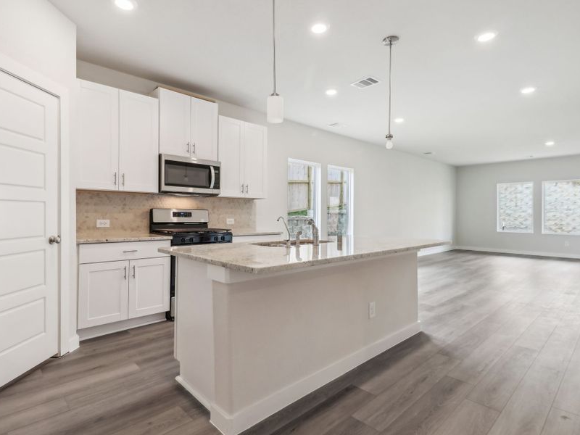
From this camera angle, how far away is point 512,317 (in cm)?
361

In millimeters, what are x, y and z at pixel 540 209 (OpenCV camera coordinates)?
(6736, -205, 8941)

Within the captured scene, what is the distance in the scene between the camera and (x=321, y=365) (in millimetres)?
2143

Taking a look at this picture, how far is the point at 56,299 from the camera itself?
245 cm

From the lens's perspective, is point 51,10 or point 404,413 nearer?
point 404,413

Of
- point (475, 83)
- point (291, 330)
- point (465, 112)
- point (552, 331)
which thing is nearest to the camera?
point (291, 330)

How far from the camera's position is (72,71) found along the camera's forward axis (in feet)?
8.73

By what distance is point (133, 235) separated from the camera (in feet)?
11.1

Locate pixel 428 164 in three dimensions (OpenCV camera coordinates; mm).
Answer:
(3772, -1459, 9014)

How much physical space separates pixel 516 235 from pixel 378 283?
8775 mm

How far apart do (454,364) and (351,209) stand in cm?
430

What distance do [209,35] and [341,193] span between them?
4.13 metres

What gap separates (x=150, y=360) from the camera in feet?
8.05

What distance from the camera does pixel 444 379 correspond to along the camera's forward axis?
2238 millimetres

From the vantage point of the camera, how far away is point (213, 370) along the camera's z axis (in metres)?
1.77

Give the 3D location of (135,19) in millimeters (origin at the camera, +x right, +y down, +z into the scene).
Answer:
(-1245, -1591, 2580)

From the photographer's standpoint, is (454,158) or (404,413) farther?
(454,158)

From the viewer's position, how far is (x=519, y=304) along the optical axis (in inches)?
161

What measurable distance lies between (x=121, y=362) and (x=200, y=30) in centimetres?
275

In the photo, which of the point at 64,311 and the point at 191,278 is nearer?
the point at 191,278

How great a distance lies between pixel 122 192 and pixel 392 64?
314cm

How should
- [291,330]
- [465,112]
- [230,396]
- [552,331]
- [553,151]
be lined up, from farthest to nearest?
[553,151] → [465,112] → [552,331] → [291,330] → [230,396]

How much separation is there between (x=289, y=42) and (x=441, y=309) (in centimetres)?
332
